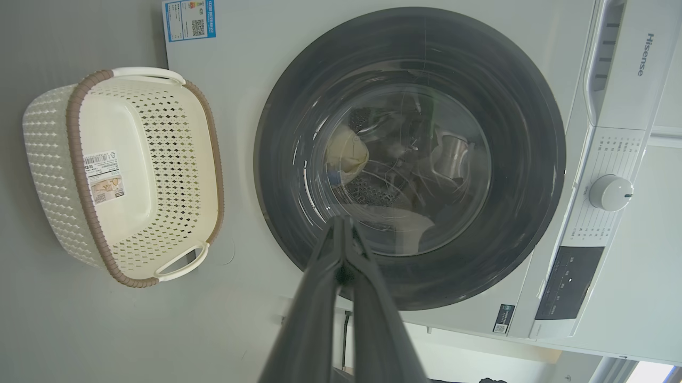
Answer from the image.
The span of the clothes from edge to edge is 9.1 cm.
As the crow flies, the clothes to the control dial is 41.2 cm.
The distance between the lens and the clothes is 51.5 cm.
